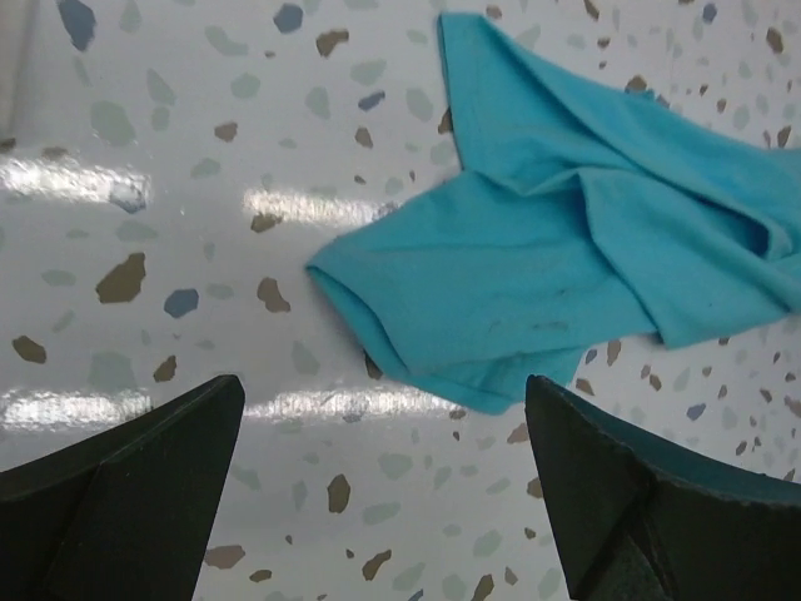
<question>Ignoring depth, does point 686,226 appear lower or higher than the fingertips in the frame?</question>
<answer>Point 686,226 is higher in the frame.</answer>
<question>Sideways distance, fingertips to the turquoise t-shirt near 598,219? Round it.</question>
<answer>Roughly 12 centimetres right for the turquoise t-shirt near 598,219.</answer>
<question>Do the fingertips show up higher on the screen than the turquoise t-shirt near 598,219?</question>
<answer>No.</answer>
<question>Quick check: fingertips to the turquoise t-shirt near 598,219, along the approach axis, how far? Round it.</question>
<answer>14 centimetres.</answer>
